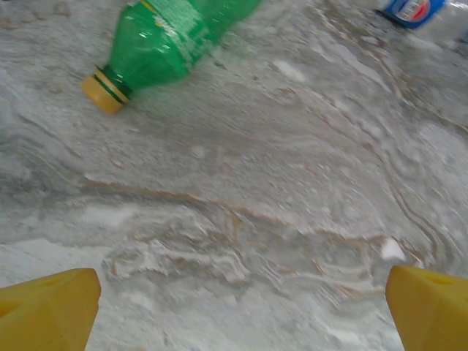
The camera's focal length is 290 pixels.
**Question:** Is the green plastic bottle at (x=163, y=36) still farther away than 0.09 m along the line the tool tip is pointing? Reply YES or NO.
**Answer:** YES

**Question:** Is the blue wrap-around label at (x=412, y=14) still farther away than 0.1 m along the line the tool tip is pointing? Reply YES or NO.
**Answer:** YES

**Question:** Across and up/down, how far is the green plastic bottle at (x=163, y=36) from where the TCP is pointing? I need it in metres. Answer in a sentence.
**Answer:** The in-plane displacement between the gripper axis and the green plastic bottle at (x=163, y=36) amounts to 0.052 m to the left and 0.074 m up.

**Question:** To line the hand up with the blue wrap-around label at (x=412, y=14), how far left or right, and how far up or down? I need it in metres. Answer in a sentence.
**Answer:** For a straight-on approach to the blue wrap-around label at (x=412, y=14), shift the end effector 0.159 m to the right and 0.094 m up.

